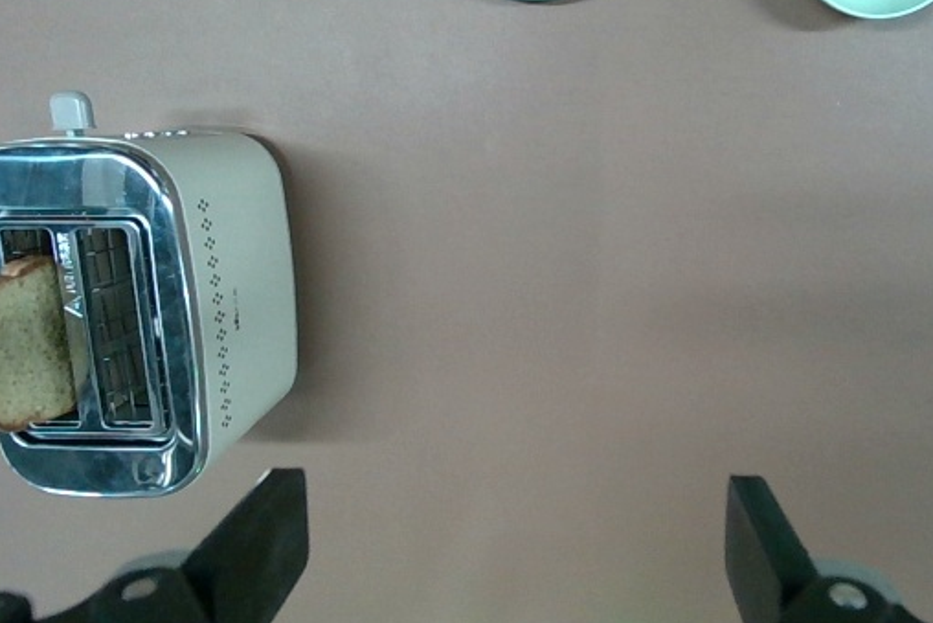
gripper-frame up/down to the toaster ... 5.0 cm up
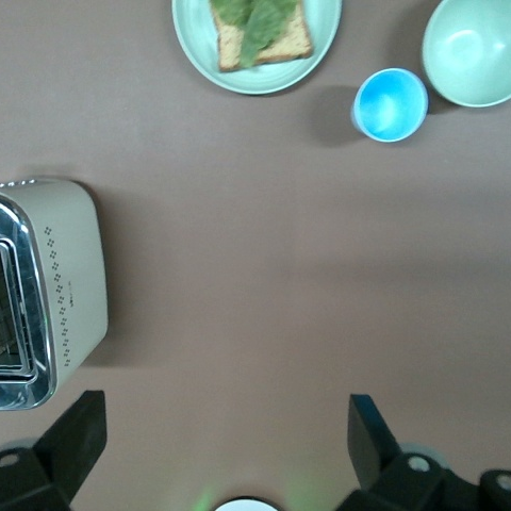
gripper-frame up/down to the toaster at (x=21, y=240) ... 6.0 cm up
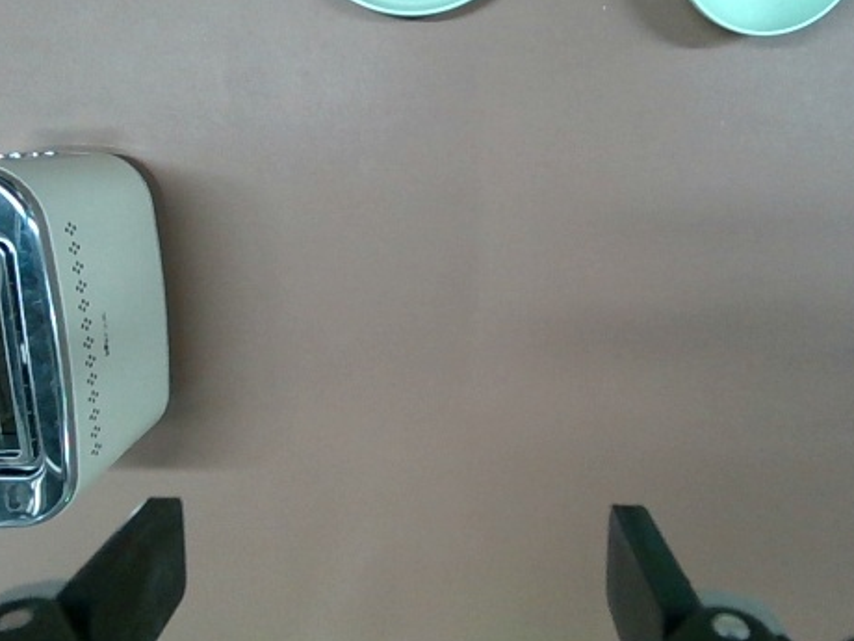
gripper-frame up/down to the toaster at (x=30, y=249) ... 5.0 cm up
